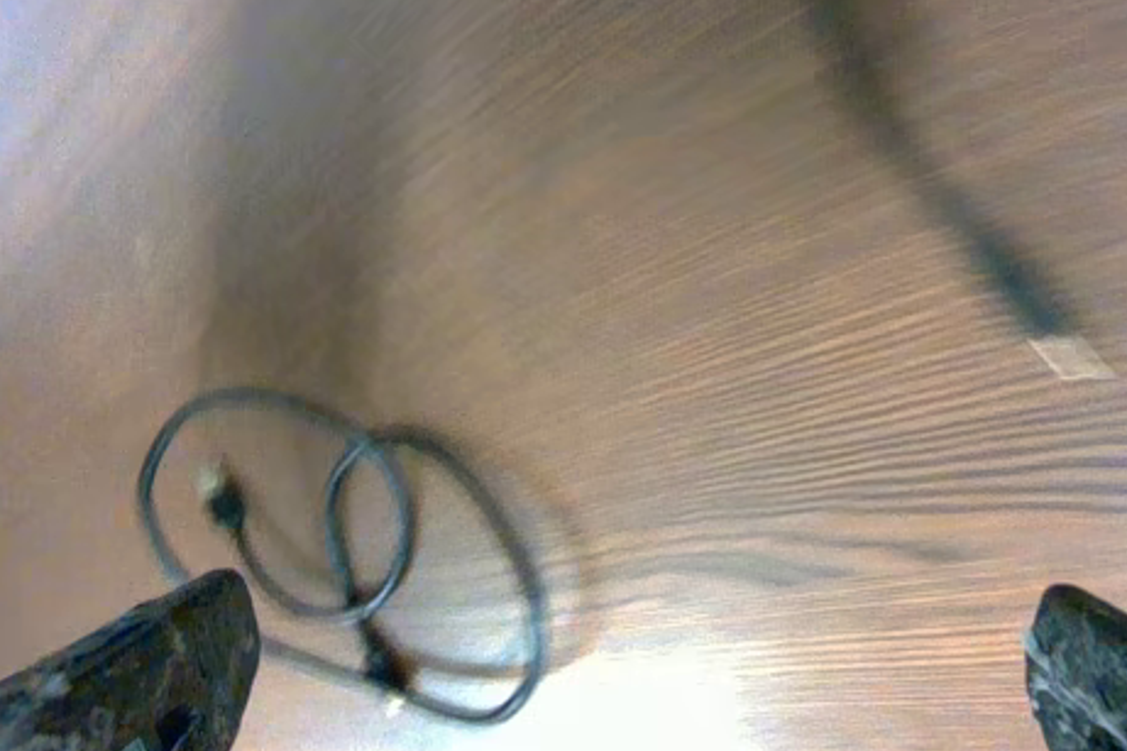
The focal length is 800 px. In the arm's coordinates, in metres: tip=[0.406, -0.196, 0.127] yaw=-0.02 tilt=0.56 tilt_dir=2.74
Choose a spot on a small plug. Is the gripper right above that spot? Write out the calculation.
Small plug: at (221, 492)
Where the gripper would land: (915, 372)
Offset right in the image ≈ -0.347 m
Offset up in the image ≈ -0.118 m
Image right, in the arm's axes = (cos(yaw), sin(yaw)) = (cos(-0.02), sin(-0.02)) = (1.000, -0.020)
Image up, in the arm's axes = (-sin(yaw), cos(yaw)) = (0.020, 1.000)
Move = offset right × image right + offset up × image up = -0.347 × (1.000, -0.020) + (-0.118) × (0.020, 1.000) = (-0.349, -0.111) m
New position = tip + move = (0.406, -0.196) + (-0.349, -0.111) = (0.057, -0.307) m
Distance to move = √((-0.349)² + (-0.111)²) = 0.366 m
Lined up (within 0.02 m)? 0.366 ≥ 0.02, so no
